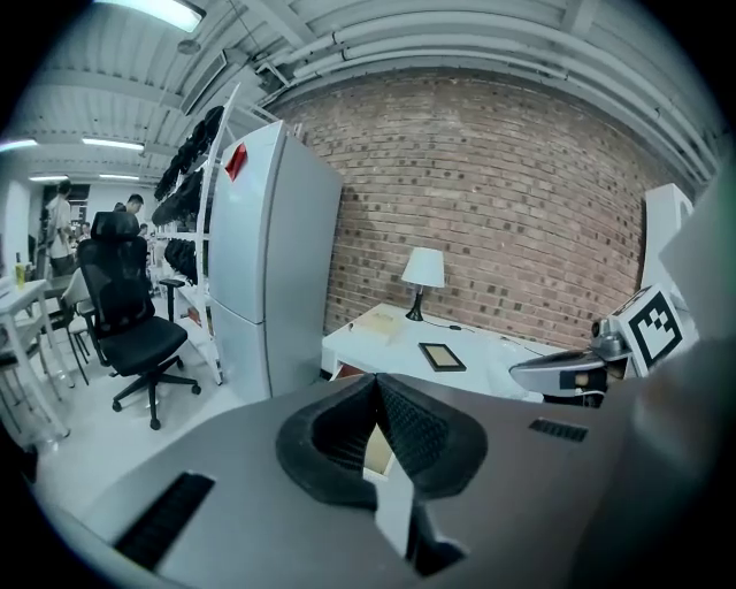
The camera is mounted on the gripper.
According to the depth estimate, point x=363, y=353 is 52.4 centimetres from the camera.
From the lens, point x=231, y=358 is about 83.1 centimetres away.
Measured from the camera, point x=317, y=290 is 106.0 centimetres away.
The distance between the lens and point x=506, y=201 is 73.9 centimetres.
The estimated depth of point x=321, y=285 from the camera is 108.4 centimetres.
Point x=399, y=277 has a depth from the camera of 103.6 centimetres.
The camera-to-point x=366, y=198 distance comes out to 102.5 centimetres.
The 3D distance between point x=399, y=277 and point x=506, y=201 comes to 75.5 centimetres.
